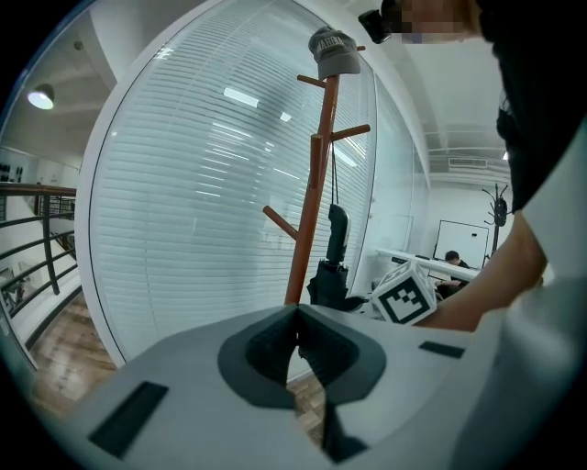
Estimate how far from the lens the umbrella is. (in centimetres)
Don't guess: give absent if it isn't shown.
The umbrella sits about 25.5 centimetres away.

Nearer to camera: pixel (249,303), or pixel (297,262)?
The nearer one is pixel (297,262).

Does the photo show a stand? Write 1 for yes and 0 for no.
1

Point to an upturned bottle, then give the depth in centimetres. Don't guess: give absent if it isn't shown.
absent

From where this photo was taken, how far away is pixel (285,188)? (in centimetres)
It's 42.1 centimetres away.

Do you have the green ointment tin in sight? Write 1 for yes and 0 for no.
0

